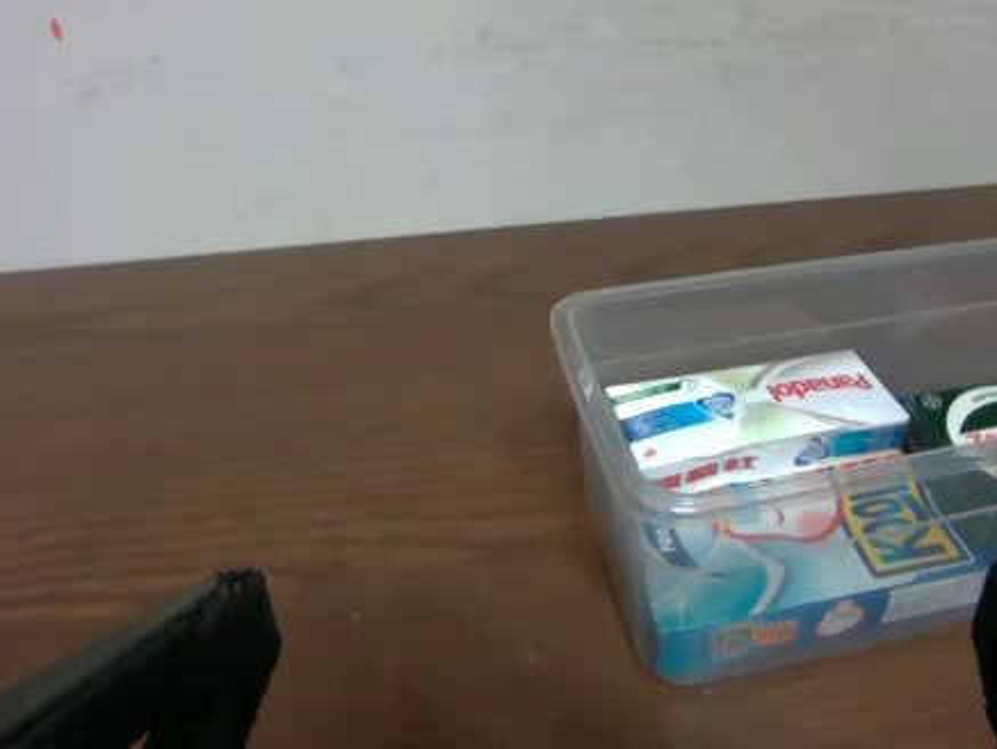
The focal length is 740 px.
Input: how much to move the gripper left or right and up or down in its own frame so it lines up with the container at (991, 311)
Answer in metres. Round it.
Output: 0.19 m to the right and 0.08 m down
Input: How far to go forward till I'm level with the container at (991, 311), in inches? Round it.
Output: 10 in
